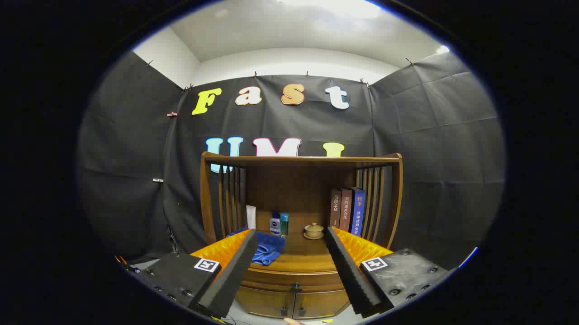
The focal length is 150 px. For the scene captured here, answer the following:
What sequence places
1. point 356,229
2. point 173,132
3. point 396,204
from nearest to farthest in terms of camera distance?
point 396,204 < point 356,229 < point 173,132

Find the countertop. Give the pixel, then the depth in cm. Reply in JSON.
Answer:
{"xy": [301, 253], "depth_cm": 45.6}

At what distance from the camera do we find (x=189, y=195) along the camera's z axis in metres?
0.999

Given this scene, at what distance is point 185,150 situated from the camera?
3.326ft

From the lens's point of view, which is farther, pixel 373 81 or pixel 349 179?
pixel 373 81

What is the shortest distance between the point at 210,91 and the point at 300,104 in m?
0.915

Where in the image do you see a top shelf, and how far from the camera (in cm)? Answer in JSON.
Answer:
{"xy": [301, 159], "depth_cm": 33.8}

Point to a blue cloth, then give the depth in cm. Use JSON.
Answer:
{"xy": [268, 249], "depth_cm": 39.5}

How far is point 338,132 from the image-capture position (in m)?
1.092

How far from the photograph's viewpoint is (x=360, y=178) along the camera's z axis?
63.6 centimetres

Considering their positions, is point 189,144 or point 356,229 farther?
point 189,144

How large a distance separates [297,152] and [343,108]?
2.013 ft

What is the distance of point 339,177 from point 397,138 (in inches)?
25.89

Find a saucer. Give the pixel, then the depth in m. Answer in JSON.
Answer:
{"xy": [312, 237], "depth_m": 0.567}

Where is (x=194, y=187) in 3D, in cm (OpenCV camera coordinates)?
(-79.5, 17.5, 100.4)

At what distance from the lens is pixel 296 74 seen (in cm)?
119.3

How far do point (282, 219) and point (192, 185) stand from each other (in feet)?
2.903

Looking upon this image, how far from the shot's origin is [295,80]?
1.161 m

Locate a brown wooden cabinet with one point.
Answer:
(294, 293)

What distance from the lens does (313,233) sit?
56.3 cm

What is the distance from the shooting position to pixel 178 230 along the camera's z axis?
3.009 feet

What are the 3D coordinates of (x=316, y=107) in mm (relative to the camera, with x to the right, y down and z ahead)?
(200, -587, 1120)
